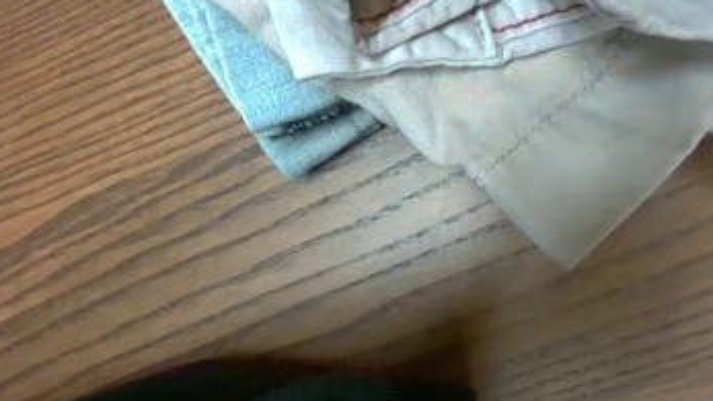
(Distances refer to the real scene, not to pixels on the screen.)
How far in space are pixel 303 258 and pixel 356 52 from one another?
4.24 inches

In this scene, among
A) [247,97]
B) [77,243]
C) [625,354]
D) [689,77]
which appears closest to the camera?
[689,77]

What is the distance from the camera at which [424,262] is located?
0.217 meters

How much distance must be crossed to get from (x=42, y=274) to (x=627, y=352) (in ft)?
0.680

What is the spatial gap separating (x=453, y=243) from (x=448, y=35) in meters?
0.090

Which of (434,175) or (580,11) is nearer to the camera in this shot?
(580,11)

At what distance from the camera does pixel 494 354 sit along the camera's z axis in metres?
0.212

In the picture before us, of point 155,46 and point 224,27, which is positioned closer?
point 224,27

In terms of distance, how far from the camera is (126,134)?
24.1cm

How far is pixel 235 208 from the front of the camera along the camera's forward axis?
0.760 ft

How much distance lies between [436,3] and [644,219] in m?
0.106

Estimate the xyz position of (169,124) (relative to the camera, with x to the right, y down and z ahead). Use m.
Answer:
(-0.066, -0.027, 0.237)

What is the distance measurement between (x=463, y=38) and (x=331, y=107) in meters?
0.056

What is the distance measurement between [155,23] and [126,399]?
136mm

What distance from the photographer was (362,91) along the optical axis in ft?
0.461

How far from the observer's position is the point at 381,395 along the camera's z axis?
0.714 ft

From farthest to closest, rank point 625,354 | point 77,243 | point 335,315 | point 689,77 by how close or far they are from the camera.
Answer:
1. point 77,243
2. point 335,315
3. point 625,354
4. point 689,77

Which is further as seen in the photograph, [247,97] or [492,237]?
[492,237]

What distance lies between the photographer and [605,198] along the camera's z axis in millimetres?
130

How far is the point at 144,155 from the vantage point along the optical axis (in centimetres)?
23.9

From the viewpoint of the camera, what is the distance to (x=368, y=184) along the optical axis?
22.0cm

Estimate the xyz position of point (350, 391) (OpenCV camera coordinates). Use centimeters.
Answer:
(-0.2, 6.3, 21.9)

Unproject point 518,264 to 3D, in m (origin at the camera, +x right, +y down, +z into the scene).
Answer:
(0.051, 0.020, 0.210)
